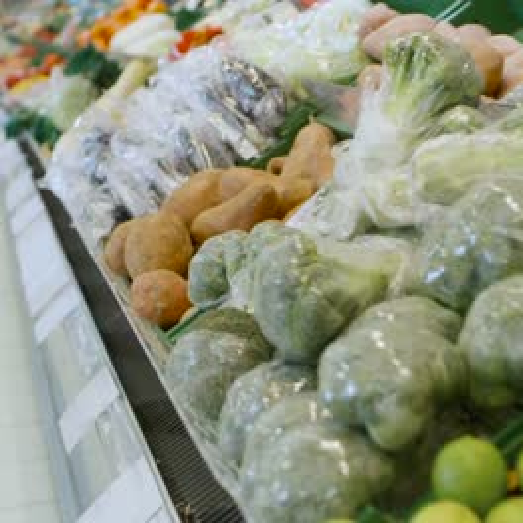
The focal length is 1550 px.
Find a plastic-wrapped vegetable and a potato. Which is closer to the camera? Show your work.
Plastic-wrapped vegetable: pixel (500, 151), depth ≈ 128.2 cm
Potato: pixel (238, 212), depth ≈ 169.0 cm
Comparison: 128.2 < 169.0
Closer to the camera: plastic-wrapped vegetable
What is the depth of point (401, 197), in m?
1.382
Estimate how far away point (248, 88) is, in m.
1.991
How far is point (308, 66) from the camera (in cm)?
207.3
